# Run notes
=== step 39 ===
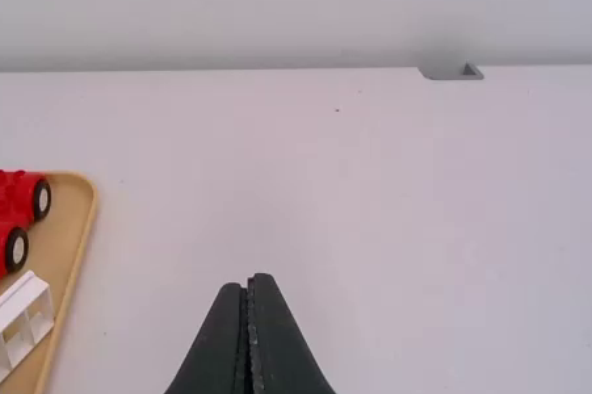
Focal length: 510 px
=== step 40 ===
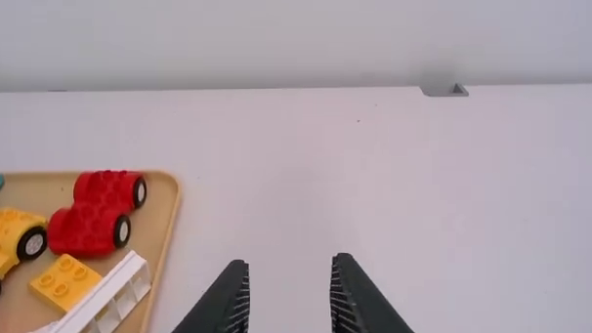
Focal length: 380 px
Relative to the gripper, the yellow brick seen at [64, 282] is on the left.
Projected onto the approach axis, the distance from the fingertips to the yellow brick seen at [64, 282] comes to 0.138 meters.
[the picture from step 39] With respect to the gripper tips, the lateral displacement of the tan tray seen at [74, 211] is 0.124 meters left.
